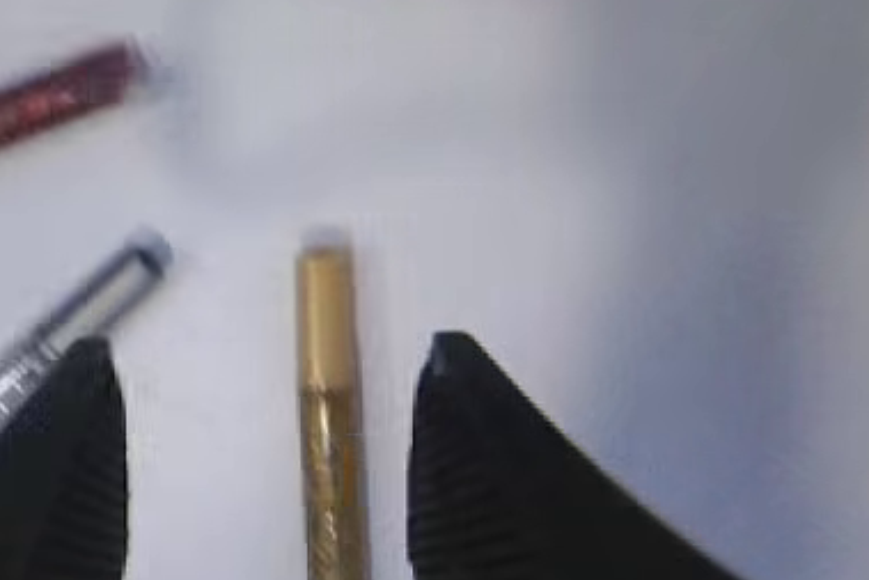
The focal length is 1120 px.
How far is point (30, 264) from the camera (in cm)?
27.6
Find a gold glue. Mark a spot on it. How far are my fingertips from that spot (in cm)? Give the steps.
Where the fingertips would meet: at (263, 369), depth ≈ 12.1 cm
Gold glue: at (333, 498), depth ≈ 26.3 cm
Ahead = object depth - fingertip depth = 26.3 - 12.1 = 14.2 cm
Right of the fingertips ≈ 1.5 cm
Down from the fingertips ≈ 6.0 cm
Straight-line distance = √(ahead² + right² + down²) = √(14.2² + 1.5² + 6.0²) = 15.5 cm
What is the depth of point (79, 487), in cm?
9.1
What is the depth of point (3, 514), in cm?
8.3
